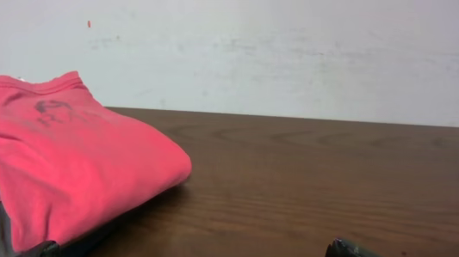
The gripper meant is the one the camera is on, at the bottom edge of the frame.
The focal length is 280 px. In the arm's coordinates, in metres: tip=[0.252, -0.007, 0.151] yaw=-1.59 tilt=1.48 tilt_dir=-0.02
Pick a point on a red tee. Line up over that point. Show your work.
Red tee: at (65, 163)
Where the gripper would land: below the picture
Offset right in the picture ≈ -0.101 m
Offset up in the picture ≈ 0.126 m
Picture right, in the arm's axes = (cos(yaw), sin(yaw)) = (cos(-1.59), sin(-1.59)) = (-0.019, -1.000)
Picture up, in the arm's axes = (-sin(yaw), cos(yaw)) = (1.000, -0.019)
Move = offset right × picture right + offset up × picture up = -0.101 × (-0.019, -1.000) + 0.126 × (1.000, -0.019) = (0.128, 0.099) m
New position = tip + move = (0.252, -0.007) + (0.128, 0.099) = (0.380, 0.092) m
Distance to move = √(0.128² + 0.099²) = 0.162 m
Lined up before the move (within 0.02 m)? 0.162 ≥ 0.02, so no
